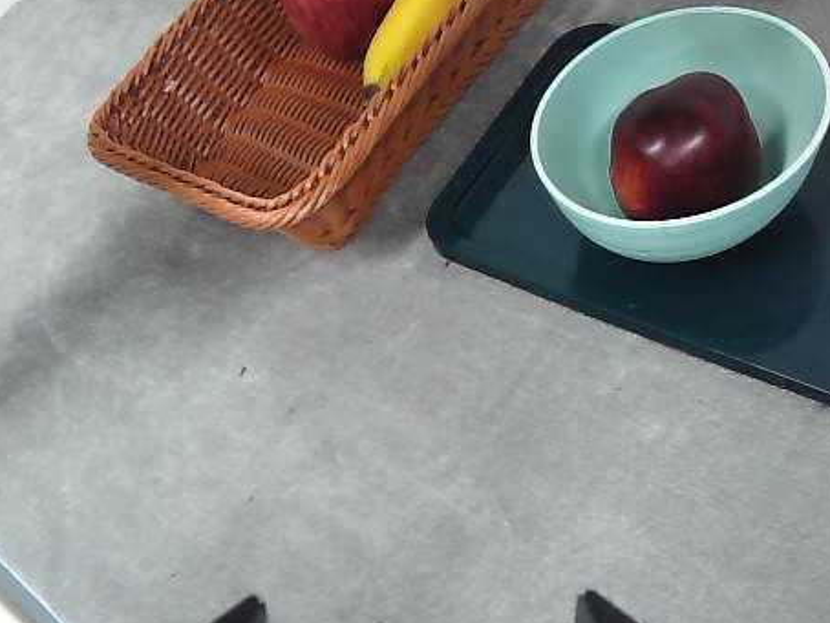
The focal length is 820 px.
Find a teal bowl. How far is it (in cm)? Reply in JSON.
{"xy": [768, 70], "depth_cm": 35.4}
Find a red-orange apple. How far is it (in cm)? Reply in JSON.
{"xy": [333, 15], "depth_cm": 47.9}
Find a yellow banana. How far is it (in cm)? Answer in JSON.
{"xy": [406, 28], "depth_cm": 44.5}
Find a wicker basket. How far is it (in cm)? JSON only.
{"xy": [276, 125], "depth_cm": 51.2}
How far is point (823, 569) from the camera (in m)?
0.298
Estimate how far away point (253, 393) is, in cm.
42.8
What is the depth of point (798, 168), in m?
0.312
